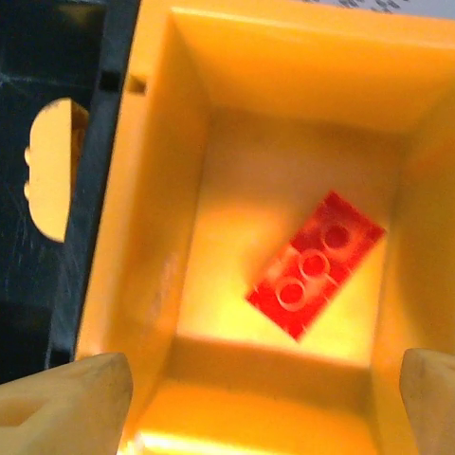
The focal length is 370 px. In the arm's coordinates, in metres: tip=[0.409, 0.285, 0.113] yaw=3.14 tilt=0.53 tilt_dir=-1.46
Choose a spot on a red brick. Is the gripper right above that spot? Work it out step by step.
Red brick: at (316, 264)
Going straight down, the gripper lands at: (275, 322)
Gap right in the picture ≈ 0.019 m
Gap up in the picture ≈ 0.025 m
Picture right, in the arm's axes = (cos(yaw), sin(yaw)) = (cos(3.14), sin(3.14)) = (-1.000, 0.002)
Picture up, in the arm's axes = (-sin(yaw), cos(yaw)) = (-0.002, -1.000)
Move = gap right * picture right + gap up * picture up = 0.019 * (-1.000, 0.002) + 0.025 * (-0.002, -1.000) = (-0.019, -0.025) m
Target = tip + move = (0.409, 0.285) + (-0.019, -0.025) = (0.390, 0.260) m
Length of the move = sqrt((-0.019)^2 + (-0.025)^2) = 0.031 m
Lined up (within 0.02 m)? 0.031 >= 0.02, so no
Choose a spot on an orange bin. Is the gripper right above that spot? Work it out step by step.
Orange bin: at (160, 238)
Going straight down, the gripper lands at: (275, 322)
Gap right in the picture ≈ -0.041 m
Gap up in the picture ≈ 0.036 m
Picture right, in the arm's axes = (cos(yaw), sin(yaw)) = (cos(3.14), sin(3.14)) = (-1.000, 0.002)
Picture up, in the arm's axes = (-sin(yaw), cos(yaw)) = (-0.002, -1.000)
Move = gap right * picture right + gap up * picture up = -0.041 * (-1.000, 0.002) + 0.036 * (-0.002, -1.000) = (0.041, -0.036) m
Target = tip + move = (0.409, 0.285) + (0.041, -0.036) = (0.450, 0.249) m
Length of the move = sqrt(0.041^2 + (-0.036)^2) = 0.055 m
Lined up (within 0.02 m)? 0.055 >= 0.02, so no
